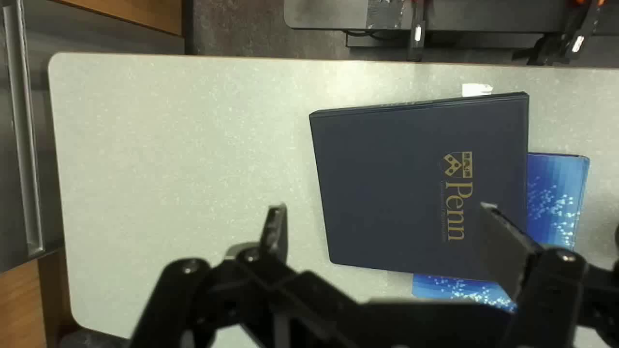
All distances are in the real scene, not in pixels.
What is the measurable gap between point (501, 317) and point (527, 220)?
491 millimetres

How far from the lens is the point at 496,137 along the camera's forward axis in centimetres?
45.7

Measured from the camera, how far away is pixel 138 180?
0.729 m

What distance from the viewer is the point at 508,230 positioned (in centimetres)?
13.3

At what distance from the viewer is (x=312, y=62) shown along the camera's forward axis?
1.919ft

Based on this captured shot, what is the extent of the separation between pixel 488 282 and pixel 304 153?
35.3 cm

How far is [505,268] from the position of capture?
0.442 feet

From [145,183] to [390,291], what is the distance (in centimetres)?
52.4

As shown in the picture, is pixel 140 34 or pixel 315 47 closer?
pixel 140 34

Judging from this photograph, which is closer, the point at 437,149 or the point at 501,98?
the point at 501,98

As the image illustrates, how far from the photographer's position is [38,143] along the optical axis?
850 mm

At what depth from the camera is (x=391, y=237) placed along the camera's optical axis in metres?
0.558

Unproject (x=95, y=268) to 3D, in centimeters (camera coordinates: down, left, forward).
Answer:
(21.3, 49.4, 81.3)

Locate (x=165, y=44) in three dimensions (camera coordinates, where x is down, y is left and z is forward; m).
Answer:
(-0.495, 0.551, 1.338)

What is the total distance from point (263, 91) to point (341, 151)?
0.181m

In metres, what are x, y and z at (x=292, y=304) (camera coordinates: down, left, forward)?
(0.032, 0.005, 0.088)

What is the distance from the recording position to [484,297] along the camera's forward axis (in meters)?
0.541

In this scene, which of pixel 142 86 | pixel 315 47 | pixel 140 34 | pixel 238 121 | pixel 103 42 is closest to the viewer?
pixel 238 121

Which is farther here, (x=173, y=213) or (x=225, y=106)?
(x=173, y=213)

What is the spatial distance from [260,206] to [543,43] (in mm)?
519

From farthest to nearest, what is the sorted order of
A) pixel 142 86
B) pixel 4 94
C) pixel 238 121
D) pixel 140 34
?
pixel 140 34
pixel 4 94
pixel 142 86
pixel 238 121

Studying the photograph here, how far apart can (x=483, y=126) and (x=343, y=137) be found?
19.5 centimetres

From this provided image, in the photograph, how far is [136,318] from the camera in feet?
2.654
